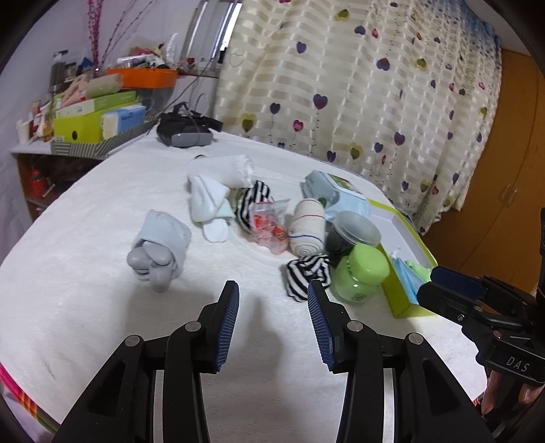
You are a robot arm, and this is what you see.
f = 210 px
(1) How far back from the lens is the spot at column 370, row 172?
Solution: Approximately 86.2 centimetres.
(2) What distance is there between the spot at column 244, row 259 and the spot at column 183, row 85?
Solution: Approximately 84.2 centimetres.
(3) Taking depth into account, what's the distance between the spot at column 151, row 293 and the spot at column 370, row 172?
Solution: Approximately 95.3 centimetres.
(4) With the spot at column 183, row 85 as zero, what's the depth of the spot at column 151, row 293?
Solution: Approximately -49.4 centimetres.
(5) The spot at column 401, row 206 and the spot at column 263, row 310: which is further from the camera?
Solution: The spot at column 401, row 206.
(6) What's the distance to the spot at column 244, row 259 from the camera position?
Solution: Approximately 24.2 centimetres.
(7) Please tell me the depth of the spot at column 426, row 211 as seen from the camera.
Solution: Approximately 93.2 centimetres.
